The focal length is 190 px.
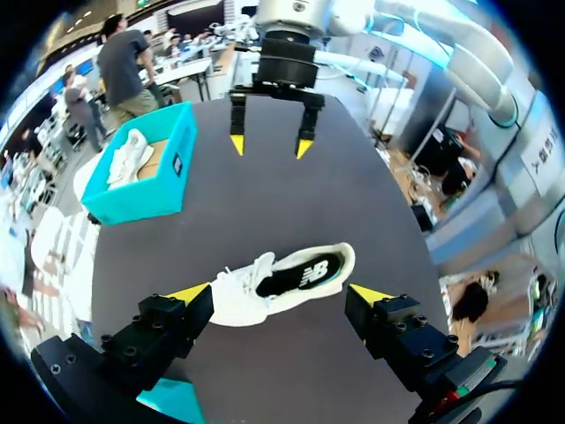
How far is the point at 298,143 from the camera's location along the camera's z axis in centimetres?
27.2

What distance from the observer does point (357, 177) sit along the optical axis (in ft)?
1.689

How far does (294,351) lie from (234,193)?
0.393m

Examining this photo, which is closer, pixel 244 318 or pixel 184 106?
pixel 244 318

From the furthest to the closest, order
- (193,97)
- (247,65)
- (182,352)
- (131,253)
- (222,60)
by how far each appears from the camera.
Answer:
(222,60), (193,97), (247,65), (131,253), (182,352)

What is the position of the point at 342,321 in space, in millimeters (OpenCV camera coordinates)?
(126, 214, 320)

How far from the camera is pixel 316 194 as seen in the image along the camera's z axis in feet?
1.555

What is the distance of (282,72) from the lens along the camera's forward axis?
15.0 cm

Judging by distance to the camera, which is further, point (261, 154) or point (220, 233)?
point (261, 154)

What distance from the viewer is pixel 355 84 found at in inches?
117.16

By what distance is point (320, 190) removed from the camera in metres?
0.482

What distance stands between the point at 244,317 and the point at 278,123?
635mm

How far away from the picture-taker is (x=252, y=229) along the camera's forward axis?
0.418 meters

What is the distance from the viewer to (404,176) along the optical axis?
1.609 m

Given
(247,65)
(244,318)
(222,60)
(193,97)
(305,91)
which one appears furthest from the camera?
(222,60)

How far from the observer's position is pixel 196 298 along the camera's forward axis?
86 mm

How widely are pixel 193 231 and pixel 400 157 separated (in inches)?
86.99

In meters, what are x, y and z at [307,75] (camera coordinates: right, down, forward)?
(0.028, -0.149, 0.155)

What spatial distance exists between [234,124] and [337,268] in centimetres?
27.2

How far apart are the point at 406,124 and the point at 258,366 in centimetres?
214.6

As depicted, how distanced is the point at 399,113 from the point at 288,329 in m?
2.080

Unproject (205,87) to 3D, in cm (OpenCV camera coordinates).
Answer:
(-95.3, -162.0, 180.3)

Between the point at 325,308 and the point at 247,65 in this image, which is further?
the point at 247,65
